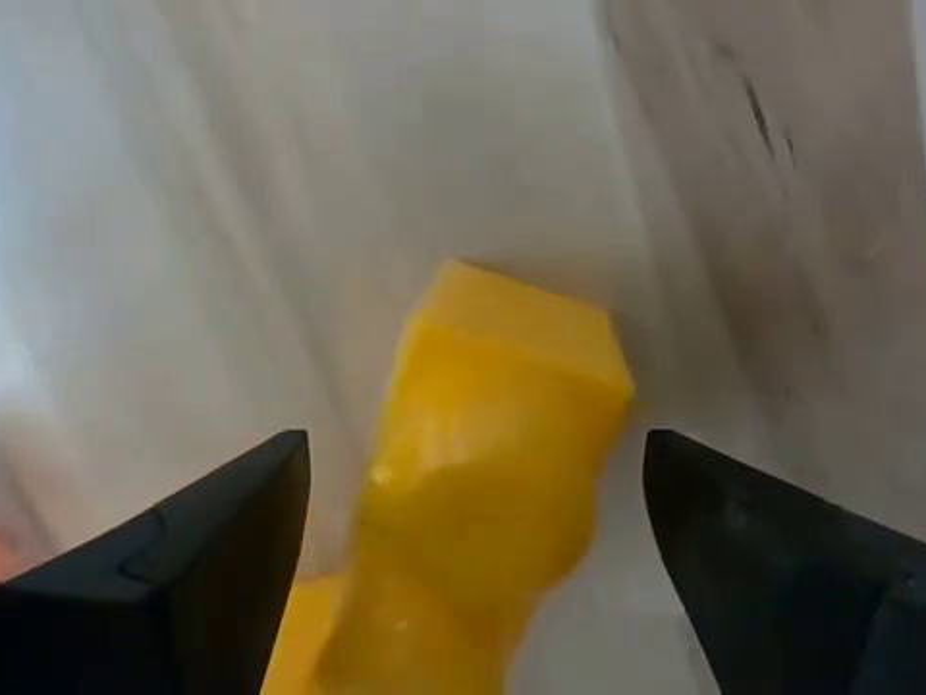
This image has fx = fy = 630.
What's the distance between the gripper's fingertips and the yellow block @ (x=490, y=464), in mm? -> 24
